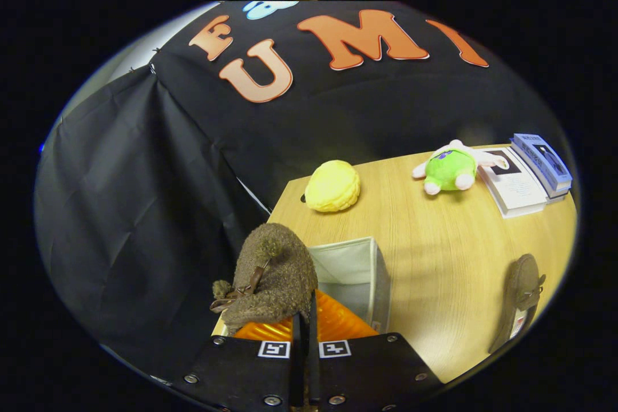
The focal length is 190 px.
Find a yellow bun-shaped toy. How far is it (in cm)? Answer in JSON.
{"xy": [335, 185], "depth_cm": 45.6}
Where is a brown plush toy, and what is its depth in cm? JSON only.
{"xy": [276, 279], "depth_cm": 12.4}
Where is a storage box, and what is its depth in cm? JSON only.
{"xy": [352, 273], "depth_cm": 28.0}
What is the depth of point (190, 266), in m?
0.68
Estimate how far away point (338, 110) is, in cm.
56.2
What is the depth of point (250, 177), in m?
0.97
